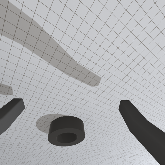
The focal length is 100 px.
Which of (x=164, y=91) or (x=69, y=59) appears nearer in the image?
(x=69, y=59)

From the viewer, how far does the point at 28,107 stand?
125 millimetres

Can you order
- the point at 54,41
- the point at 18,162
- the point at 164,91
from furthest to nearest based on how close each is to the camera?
1. the point at 18,162
2. the point at 164,91
3. the point at 54,41

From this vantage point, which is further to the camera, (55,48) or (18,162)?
(18,162)

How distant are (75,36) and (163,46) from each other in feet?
0.296

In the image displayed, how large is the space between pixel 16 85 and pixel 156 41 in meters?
0.152

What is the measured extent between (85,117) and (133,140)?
15.9cm

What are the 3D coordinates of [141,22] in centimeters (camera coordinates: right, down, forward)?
(5.1, -5.2, 8.2)

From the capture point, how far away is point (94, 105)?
13.7cm

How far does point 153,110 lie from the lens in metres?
0.162

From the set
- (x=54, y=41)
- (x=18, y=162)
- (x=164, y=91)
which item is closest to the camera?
(x=54, y=41)

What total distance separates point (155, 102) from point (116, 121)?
0.222 ft

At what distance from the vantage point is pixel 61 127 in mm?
130

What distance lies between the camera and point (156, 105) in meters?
0.154

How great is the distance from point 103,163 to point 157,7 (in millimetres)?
387

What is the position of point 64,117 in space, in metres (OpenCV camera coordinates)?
(-0.026, 0.052, 0.142)

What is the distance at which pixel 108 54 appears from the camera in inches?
3.77

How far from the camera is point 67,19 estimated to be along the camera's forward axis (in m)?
0.075

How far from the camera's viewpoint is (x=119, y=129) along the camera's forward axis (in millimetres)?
188

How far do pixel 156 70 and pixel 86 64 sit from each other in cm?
8.6

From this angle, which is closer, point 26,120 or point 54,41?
point 54,41

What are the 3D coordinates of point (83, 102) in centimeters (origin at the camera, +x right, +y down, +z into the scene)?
(0.1, 2.7, 13.1)

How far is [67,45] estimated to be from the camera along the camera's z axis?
8.6cm
